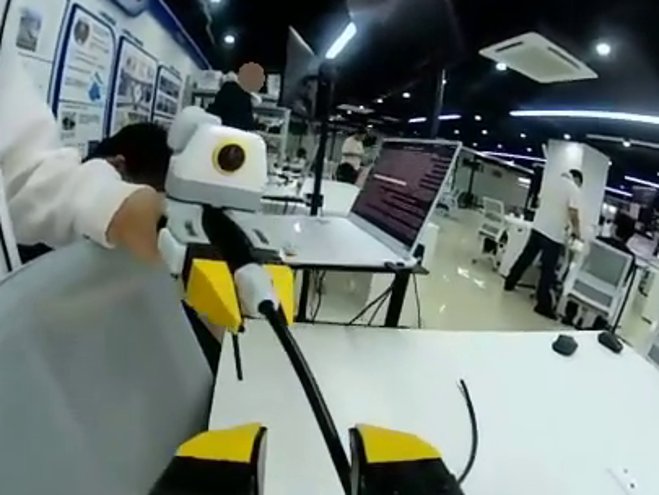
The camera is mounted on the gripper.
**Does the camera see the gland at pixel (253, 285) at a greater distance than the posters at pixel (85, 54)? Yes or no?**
No.

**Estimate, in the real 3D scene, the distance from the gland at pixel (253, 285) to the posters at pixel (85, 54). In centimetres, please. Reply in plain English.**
distance from the gland at pixel (253, 285) to the posters at pixel (85, 54) is roughly 237.3 centimetres

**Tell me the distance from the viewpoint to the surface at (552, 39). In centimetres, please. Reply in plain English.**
Along the camera's viewing axis, the surface at (552, 39) is 201.5 centimetres out.

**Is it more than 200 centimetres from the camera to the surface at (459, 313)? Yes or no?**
Yes.

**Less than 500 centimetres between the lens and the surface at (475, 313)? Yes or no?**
Yes.

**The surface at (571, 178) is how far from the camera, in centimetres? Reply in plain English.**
The camera sees the surface at (571, 178) at a depth of 285.5 centimetres.

